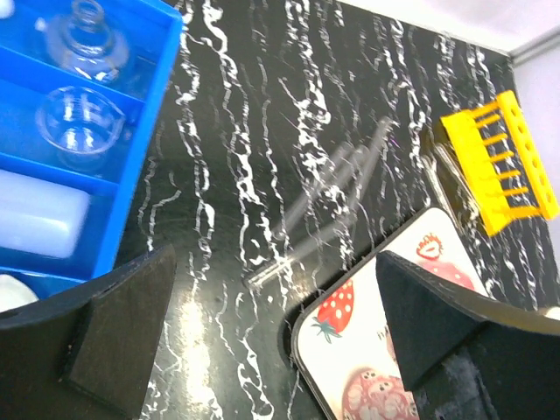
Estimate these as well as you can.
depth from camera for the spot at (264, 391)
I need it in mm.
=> 381 millimetres
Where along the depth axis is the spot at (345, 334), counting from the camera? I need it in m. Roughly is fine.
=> 0.44 metres
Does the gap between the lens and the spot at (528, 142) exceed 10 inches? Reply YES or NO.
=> YES
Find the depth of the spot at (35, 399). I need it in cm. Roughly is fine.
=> 7 centimetres
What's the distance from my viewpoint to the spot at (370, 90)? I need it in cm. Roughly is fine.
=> 55 centimetres
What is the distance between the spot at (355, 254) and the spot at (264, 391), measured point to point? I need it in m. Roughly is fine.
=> 0.21 metres
